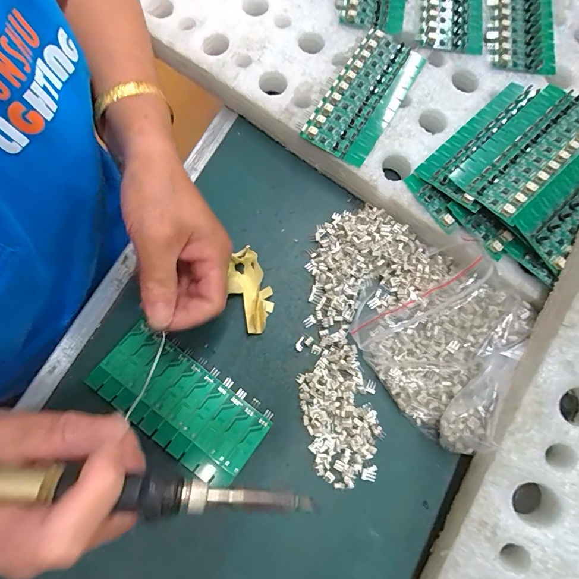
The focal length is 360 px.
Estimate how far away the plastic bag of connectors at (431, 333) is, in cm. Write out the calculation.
Opposite edges: (362, 293), (492, 447)
Actual span ≈ 16.2 cm
Apparent span = √((492 − 362)² + (447 − 293)²) = 202 px
Distance from the camera = focal length × actual span / apparent span = 360 × 16.2 / 202 = 28.9 cm
